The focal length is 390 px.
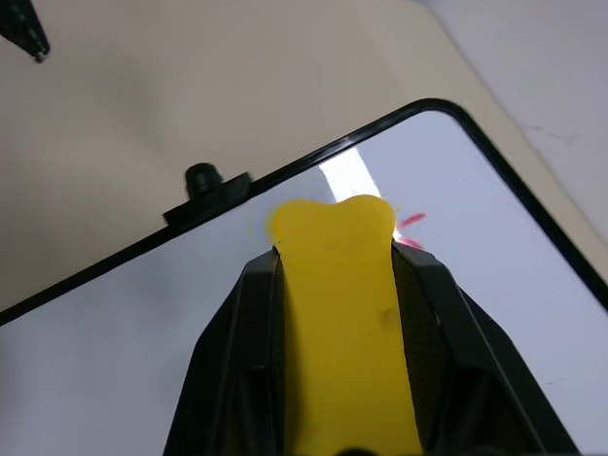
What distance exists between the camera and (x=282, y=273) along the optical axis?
9.2 cm

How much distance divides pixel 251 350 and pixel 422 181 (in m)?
0.083

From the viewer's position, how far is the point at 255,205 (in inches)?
5.05

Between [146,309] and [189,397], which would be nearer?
[189,397]

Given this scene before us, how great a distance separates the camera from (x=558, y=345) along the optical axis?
0.101 m

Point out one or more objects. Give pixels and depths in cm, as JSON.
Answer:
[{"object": "eraser", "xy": [339, 296], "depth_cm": 9.0}, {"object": "side knob", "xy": [203, 178], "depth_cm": 13.0}]

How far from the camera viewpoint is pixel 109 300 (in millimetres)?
125

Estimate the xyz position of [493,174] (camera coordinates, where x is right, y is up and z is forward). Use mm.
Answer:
(59, 17, 119)

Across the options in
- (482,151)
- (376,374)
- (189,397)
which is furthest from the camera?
(482,151)

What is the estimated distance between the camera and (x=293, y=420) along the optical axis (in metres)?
0.081

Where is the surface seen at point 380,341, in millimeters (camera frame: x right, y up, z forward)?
(17, -26, 86)

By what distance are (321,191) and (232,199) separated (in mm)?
30

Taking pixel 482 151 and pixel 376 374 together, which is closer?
pixel 376 374

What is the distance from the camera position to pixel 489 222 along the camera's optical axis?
0.115m

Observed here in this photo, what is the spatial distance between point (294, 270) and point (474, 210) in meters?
0.061

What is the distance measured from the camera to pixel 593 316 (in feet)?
0.335

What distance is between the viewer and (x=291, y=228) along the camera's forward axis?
0.315 feet

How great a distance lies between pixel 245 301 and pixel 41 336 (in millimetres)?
95
